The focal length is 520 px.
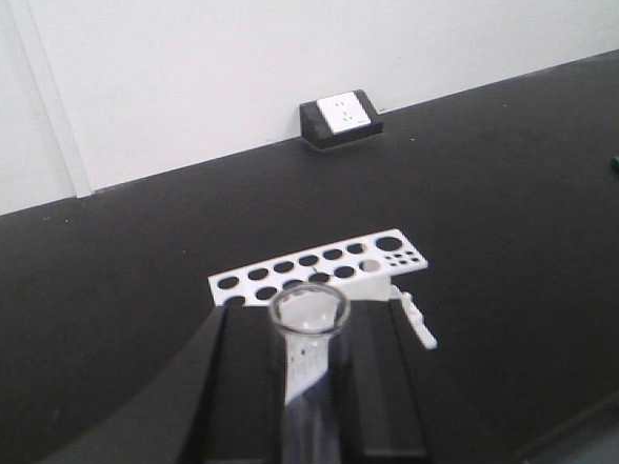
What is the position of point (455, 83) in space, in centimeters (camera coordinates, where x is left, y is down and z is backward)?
(-33.5, -34.2, -118.5)

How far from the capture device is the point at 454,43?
1.125m

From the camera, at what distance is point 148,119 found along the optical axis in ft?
2.976

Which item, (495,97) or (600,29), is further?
(600,29)

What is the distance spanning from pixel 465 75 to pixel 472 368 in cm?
84.3

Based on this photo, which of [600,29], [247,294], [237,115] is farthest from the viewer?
[600,29]

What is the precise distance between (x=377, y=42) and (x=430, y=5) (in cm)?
13.6

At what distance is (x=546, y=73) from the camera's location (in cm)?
127.0

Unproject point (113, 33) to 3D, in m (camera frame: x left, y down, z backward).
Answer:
(0.311, -0.316, -0.812)

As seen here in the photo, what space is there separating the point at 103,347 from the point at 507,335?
0.452 m

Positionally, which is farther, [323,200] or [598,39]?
[598,39]

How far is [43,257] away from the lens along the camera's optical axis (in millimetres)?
763

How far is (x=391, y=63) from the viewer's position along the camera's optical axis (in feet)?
3.532

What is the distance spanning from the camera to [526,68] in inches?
49.81

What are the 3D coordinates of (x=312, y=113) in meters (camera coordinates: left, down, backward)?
(-0.006, -0.235, -1.014)

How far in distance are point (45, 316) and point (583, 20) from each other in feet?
4.379

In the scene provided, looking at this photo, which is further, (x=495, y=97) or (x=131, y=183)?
(x=495, y=97)

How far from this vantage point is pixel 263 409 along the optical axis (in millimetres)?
84

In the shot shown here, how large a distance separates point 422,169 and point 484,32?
0.460m

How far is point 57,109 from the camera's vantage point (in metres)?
0.829

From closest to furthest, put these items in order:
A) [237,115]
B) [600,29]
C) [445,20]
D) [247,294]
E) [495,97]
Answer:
1. [247,294]
2. [237,115]
3. [445,20]
4. [495,97]
5. [600,29]

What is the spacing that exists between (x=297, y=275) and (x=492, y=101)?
0.807 m

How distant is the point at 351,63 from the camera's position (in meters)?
1.034
